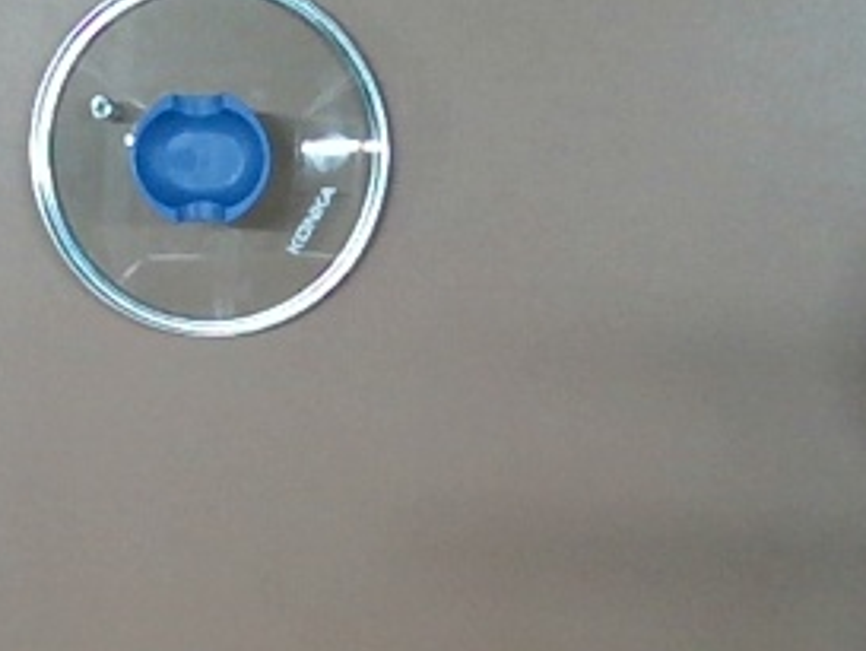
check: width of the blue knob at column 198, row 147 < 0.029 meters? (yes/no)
No

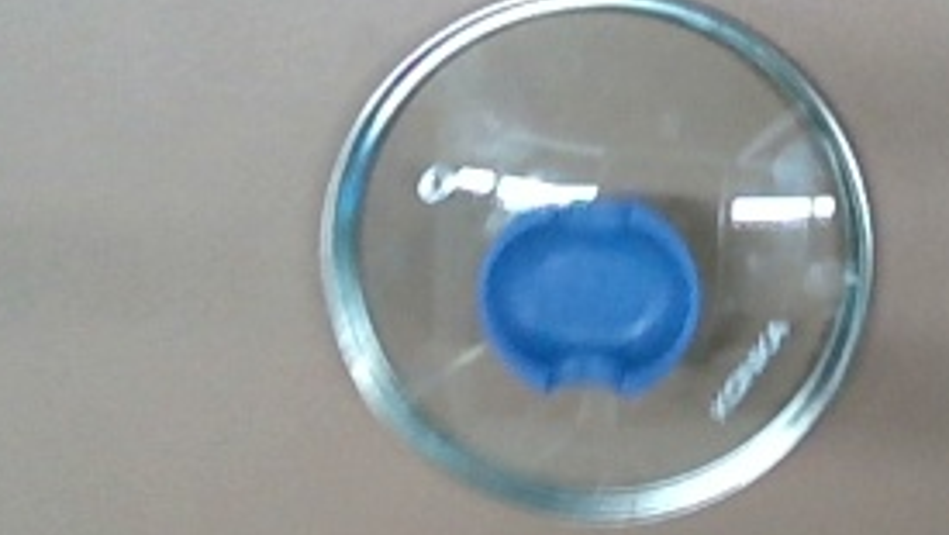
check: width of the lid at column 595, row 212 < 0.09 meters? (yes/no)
No

